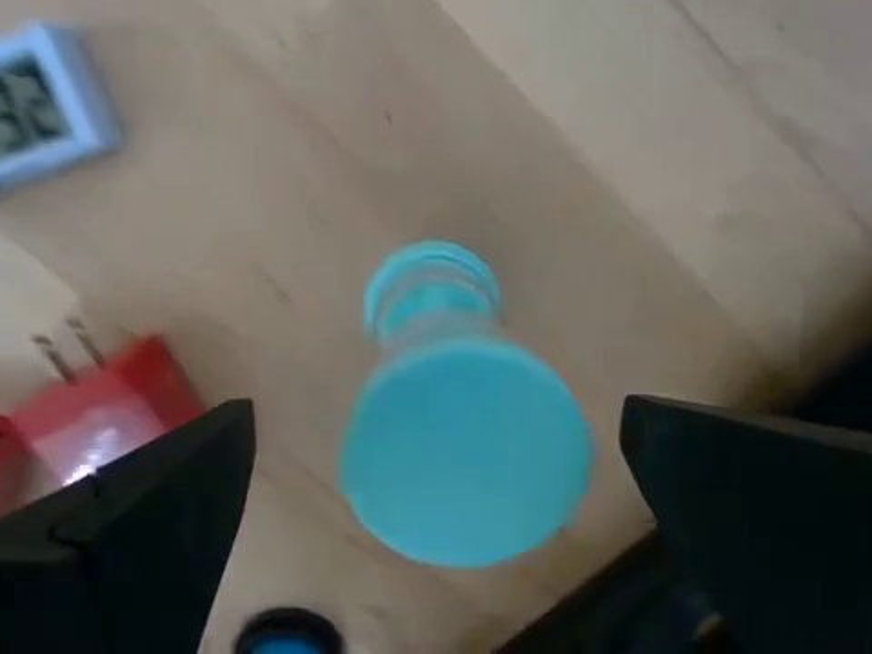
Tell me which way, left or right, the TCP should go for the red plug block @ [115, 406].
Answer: left
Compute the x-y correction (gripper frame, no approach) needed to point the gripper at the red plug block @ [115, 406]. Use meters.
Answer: left by 0.094 and down by 0.029
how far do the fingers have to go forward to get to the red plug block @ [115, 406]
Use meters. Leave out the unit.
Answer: 0.062
